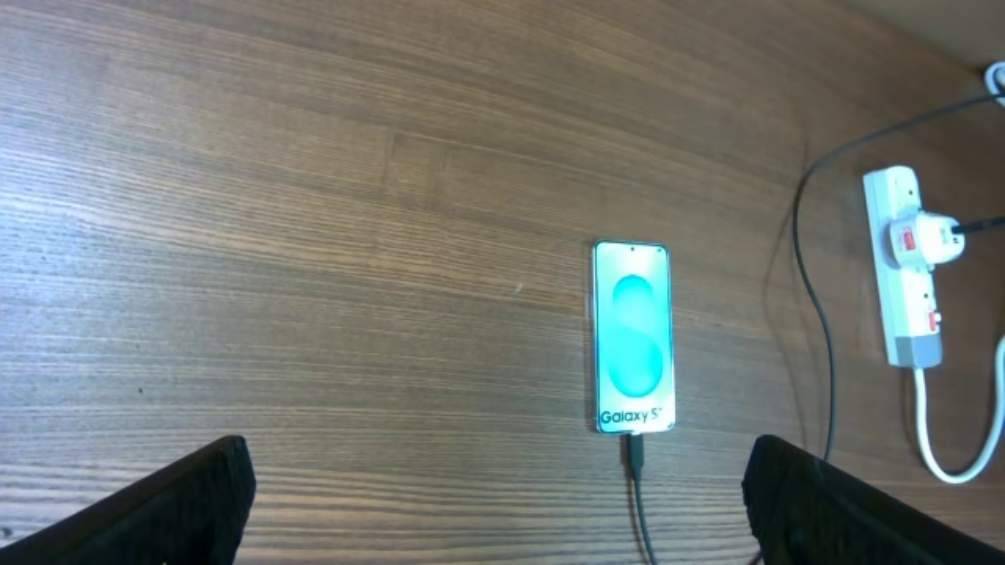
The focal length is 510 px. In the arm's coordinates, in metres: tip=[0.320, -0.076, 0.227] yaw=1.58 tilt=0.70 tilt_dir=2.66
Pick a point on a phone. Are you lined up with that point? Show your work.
Phone: pixel (633, 322)
Spot straight below the gripper: (356, 387)
Offset right in the picture ≈ 0.203 m
Offset up in the picture ≈ 0.049 m
Picture right, in the arm's axes = (cos(yaw), sin(yaw)) = (cos(1.58), sin(1.58)) = (-0.009, 1.000)
Picture up, in the arm's axes = (-sin(yaw), cos(yaw)) = (-1.000, -0.009)
Move = offset right · picture right + offset up · picture up = 0.203 · (-0.009, 1.000) + 0.049 · (-1.000, -0.009) = (-0.051, 0.203) m
Goal = tip + move = (0.320, -0.076) + (-0.051, 0.203) = (0.269, 0.127) m
Distance to move = √((-0.051)² + 0.203²) = 0.209 m
Lined up (within 0.02 m)? 0.209 ≥ 0.02, so no
